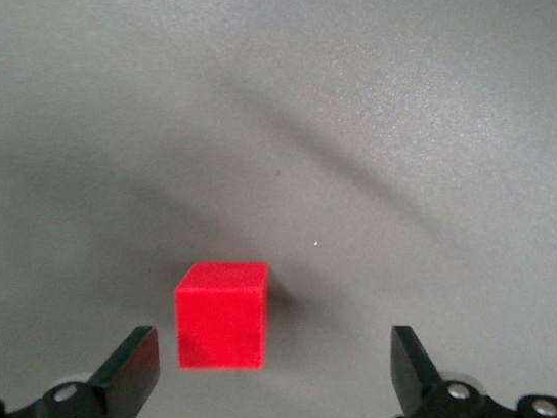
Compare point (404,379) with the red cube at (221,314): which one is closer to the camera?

point (404,379)

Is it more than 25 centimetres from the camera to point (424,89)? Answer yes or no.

no

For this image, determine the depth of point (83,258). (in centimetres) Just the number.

19.3

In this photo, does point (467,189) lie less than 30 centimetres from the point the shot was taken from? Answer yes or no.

yes

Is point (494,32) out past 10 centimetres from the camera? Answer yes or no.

yes

